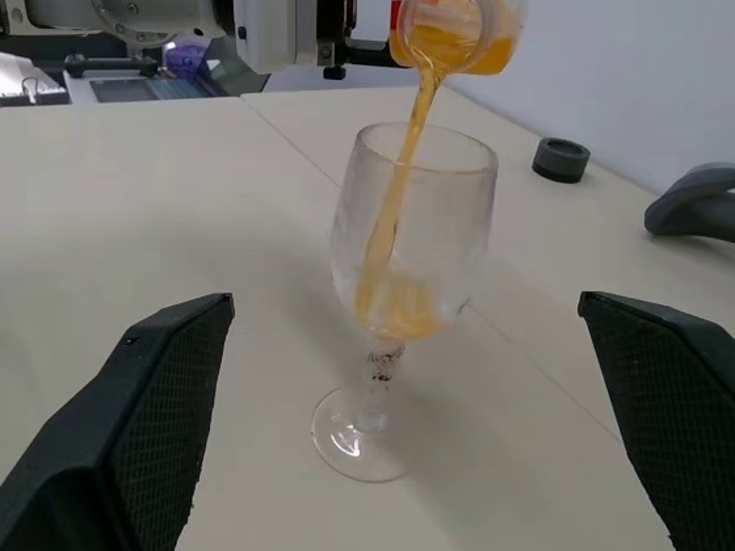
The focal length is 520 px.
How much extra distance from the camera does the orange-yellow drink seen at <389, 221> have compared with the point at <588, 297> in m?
Around 0.102 m.

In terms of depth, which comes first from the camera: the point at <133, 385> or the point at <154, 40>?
The point at <133, 385>.

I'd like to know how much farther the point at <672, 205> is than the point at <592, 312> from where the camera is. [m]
Around 0.417 m.

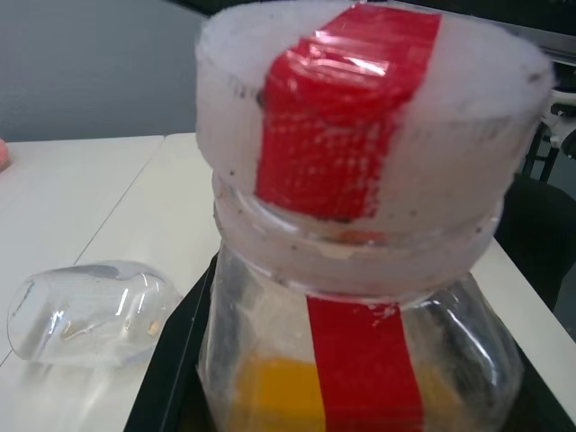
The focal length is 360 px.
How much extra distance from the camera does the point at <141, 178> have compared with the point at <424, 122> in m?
Around 0.331 m.

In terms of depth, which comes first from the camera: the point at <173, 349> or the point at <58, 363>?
The point at <173, 349>.

